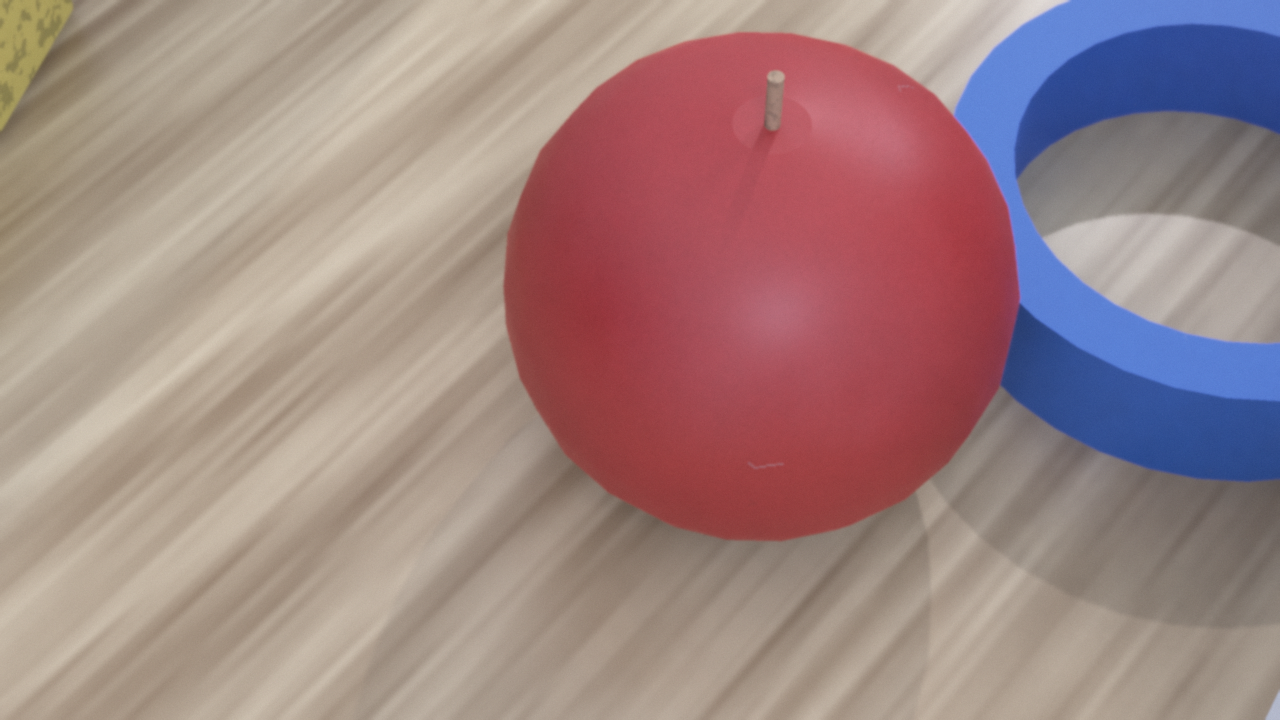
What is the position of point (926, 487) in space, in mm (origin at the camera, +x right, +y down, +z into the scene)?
(50, 22, 390)

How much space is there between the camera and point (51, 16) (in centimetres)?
44.7

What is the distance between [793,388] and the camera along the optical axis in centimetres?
33.0

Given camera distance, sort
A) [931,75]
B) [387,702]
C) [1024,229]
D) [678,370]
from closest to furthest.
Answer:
[678,370] < [387,702] < [1024,229] < [931,75]

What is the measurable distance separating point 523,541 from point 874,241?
0.090m

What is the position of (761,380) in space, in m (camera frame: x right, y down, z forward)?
(0.018, 0.003, 0.329)

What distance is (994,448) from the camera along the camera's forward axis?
1.297 feet

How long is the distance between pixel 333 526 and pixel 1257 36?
0.195m

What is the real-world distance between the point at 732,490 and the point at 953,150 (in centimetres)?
6.2

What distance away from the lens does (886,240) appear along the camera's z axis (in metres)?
0.331

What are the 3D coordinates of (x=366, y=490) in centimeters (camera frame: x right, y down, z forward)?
(-4.7, 2.3, 38.9)

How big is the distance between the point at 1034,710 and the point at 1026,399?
0.061m

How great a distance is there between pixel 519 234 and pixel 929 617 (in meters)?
0.094

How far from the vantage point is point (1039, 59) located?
41.9 centimetres

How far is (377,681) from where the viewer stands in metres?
0.367

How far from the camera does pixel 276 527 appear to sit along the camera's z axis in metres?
0.385

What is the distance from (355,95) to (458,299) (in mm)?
56

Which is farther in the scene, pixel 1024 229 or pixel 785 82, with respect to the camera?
pixel 1024 229

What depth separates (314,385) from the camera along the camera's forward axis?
403 millimetres

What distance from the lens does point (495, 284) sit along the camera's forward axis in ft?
1.368

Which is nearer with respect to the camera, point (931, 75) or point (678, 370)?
point (678, 370)

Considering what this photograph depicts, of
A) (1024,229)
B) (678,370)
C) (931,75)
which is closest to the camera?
(678,370)

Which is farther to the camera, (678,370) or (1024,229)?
(1024,229)
